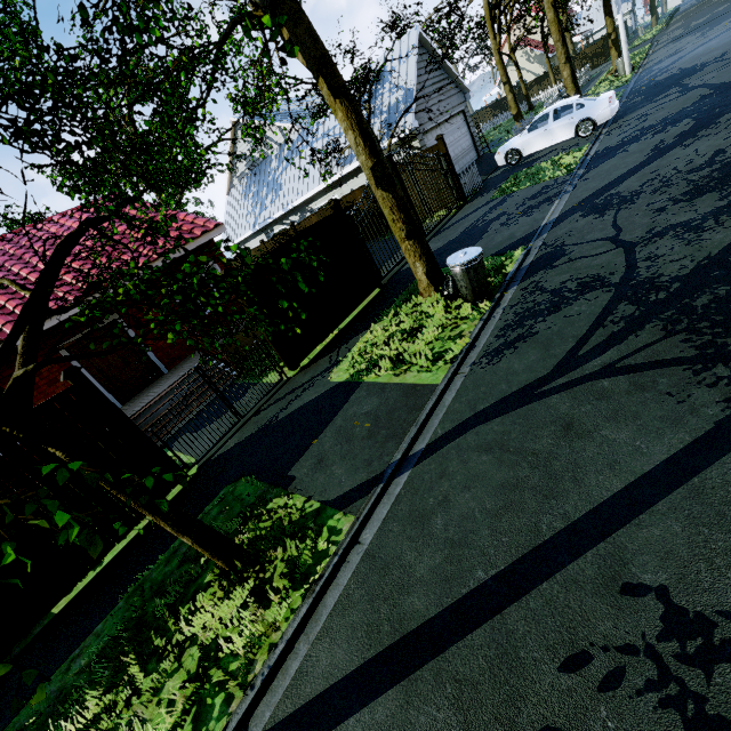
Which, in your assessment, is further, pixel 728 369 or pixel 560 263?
pixel 560 263

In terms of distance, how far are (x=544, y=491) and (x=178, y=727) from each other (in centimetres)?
374

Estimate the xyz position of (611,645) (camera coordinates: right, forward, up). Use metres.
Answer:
(1.51, 2.24, -1.72)

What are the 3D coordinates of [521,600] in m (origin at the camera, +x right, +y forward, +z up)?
(1.14, 2.68, -1.72)

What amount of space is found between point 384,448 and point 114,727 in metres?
3.74

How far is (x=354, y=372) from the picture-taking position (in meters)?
6.74

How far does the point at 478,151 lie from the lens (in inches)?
781

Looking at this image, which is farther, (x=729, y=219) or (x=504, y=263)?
(x=504, y=263)

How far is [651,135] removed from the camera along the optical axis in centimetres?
1027

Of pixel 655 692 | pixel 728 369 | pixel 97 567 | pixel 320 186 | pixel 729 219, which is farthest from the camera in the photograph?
pixel 320 186

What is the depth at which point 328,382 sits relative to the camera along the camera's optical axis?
7.19 m

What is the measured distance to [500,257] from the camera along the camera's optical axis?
27.4ft

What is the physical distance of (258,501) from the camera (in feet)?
16.9

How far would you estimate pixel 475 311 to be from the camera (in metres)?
6.46

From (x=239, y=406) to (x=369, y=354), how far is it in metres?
3.39

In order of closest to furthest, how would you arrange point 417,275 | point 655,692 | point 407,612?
point 655,692
point 407,612
point 417,275

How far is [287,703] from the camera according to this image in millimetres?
2920

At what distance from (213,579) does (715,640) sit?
438cm

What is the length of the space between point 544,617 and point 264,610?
266 centimetres

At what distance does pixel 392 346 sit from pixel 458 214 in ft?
29.5

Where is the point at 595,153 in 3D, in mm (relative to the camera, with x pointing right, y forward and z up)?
(7374, 11711, 6789)

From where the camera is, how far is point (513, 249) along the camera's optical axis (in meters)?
8.38

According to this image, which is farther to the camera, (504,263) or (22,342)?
(504,263)
